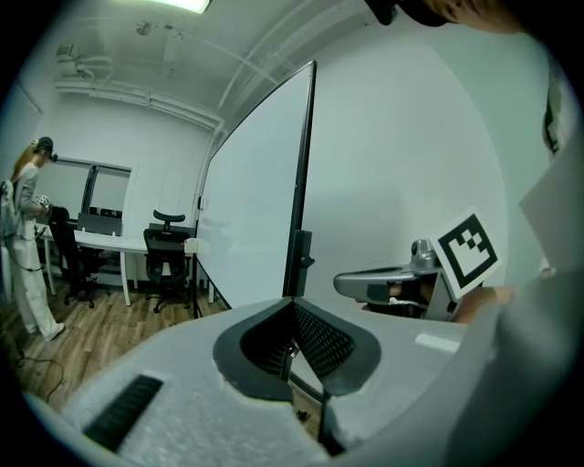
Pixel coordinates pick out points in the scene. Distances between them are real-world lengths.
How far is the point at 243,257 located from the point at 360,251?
51.7cm

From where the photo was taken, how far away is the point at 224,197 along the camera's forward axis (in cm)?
57.8

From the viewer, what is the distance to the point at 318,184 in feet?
2.71

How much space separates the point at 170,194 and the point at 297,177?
245.4 cm

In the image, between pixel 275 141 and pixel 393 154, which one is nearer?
pixel 275 141

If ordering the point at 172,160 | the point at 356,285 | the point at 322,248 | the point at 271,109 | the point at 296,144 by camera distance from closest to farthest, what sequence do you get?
the point at 356,285, the point at 296,144, the point at 271,109, the point at 322,248, the point at 172,160

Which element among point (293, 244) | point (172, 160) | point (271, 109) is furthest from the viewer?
point (172, 160)

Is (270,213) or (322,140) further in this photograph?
(322,140)

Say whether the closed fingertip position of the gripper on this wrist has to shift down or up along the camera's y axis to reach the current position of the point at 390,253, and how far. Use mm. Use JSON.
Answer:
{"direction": "down", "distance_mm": 40}

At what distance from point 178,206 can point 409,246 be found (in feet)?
8.84

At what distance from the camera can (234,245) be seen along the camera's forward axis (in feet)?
1.46

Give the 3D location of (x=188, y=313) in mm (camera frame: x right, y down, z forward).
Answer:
(-1278, 1010, 1304)

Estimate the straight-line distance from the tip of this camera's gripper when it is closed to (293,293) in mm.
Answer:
138

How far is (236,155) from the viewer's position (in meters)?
0.55

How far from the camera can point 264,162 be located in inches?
14.39

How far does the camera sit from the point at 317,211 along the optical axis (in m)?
0.81

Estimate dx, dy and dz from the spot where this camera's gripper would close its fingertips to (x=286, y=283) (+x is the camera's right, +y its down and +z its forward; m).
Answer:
(-0.020, 0.041, 0.131)

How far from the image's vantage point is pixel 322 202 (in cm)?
79.3

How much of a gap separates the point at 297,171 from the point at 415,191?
546 mm

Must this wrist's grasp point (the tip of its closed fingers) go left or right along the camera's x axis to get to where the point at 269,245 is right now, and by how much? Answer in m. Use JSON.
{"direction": "left", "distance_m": 0.059}

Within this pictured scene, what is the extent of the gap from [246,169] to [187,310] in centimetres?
190.3

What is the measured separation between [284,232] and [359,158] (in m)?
0.66

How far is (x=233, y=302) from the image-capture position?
42.5 centimetres

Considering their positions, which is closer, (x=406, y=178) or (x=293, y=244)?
(x=293, y=244)

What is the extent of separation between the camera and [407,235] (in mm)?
471

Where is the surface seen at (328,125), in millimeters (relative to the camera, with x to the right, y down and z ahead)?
(256, -747, 813)

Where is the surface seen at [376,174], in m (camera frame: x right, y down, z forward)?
(0.406, -0.276, 0.581)
